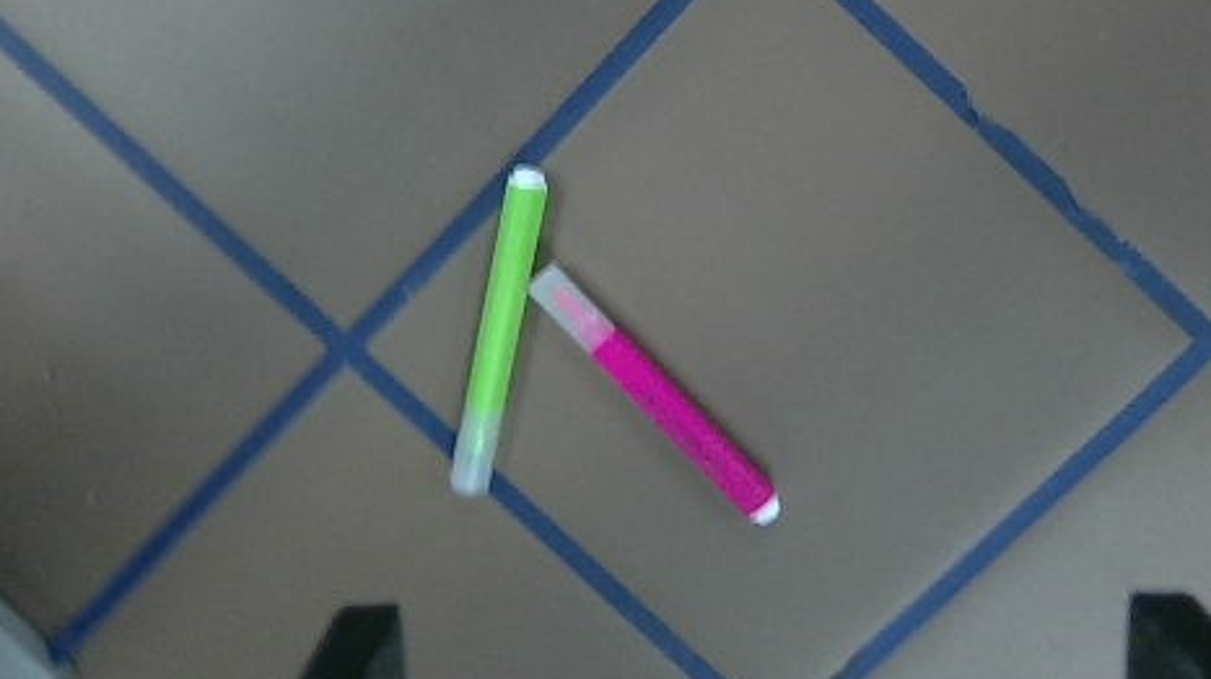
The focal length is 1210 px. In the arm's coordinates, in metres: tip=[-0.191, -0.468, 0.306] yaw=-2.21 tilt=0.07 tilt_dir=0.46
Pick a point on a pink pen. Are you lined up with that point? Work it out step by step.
Pink pen: pixel (667, 402)
Going straight down, the gripper lands at: (755, 279)
Gap right in the image ~ -0.035 m
Gap up in the image ~ -0.047 m
Image right, in the arm's axes = (cos(yaw), sin(yaw)) = (cos(-2.21), sin(-2.21)) = (-0.597, -0.803)
Image up, in the arm's axes = (-sin(yaw), cos(yaw)) = (0.803, -0.597)
Move = gap right * image right + gap up * image up = -0.035 * (-0.597, -0.803) + (-0.047) * (0.803, -0.597) = (-0.017, 0.056) m
Goal = tip + move = (-0.191, -0.468) + (-0.017, 0.056) = (-0.208, -0.412) m
Distance to move = sqrt((-0.017)**2 + 0.056**2) = 0.059 m
Lined up (within 0.02 m)? 0.059 >= 0.02, so no
